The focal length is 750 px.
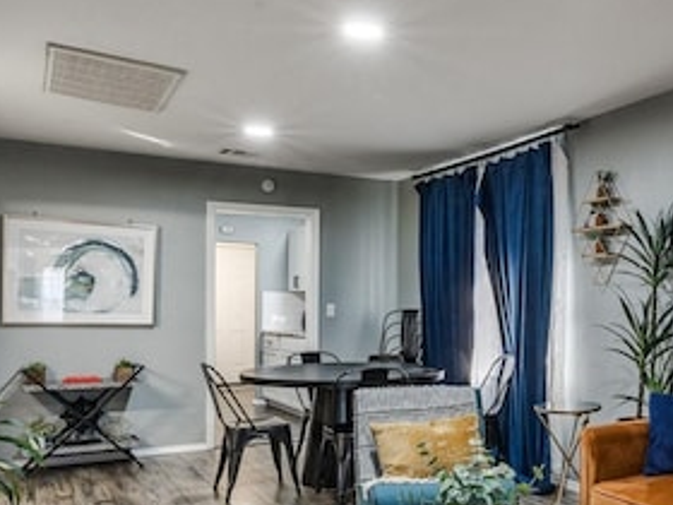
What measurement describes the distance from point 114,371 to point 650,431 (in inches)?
174

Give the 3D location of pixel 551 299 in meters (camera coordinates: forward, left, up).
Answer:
(4.85, -1.45, -0.31)

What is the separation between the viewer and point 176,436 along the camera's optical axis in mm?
6483

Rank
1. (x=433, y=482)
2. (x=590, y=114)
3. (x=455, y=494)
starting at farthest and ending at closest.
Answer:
(x=590, y=114), (x=433, y=482), (x=455, y=494)

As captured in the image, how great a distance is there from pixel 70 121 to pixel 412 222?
9.76ft

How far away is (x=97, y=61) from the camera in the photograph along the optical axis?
4177mm

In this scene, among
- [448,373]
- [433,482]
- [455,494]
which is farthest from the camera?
[448,373]

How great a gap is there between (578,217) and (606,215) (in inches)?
12.4

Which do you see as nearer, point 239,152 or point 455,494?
point 455,494

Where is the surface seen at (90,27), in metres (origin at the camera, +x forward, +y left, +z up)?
(3.71, 1.04, 0.97)

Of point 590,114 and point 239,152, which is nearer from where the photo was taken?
point 590,114

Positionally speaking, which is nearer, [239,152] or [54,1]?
[54,1]

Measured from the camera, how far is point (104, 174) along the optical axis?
6503mm

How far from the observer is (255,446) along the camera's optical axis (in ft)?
21.8

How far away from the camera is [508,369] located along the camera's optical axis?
16.7 feet

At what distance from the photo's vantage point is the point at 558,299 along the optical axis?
15.9 feet

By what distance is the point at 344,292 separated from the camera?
7.26m

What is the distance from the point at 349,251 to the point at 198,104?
8.89ft

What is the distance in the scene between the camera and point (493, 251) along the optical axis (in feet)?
18.1

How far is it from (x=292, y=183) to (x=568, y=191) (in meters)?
2.95

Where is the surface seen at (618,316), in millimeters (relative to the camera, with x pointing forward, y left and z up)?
(4315, -1726, -384)

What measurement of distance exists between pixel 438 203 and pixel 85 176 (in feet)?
9.14

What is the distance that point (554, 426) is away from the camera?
4700mm
